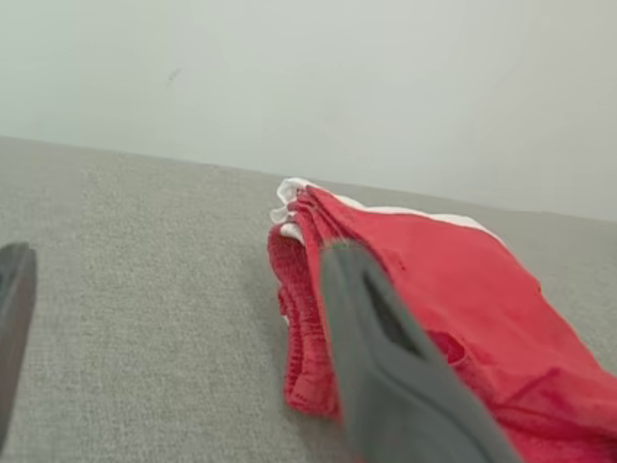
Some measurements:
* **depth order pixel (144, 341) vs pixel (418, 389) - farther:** pixel (144, 341)
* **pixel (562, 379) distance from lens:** 26.5 cm
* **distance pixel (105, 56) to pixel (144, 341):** 38.5 cm
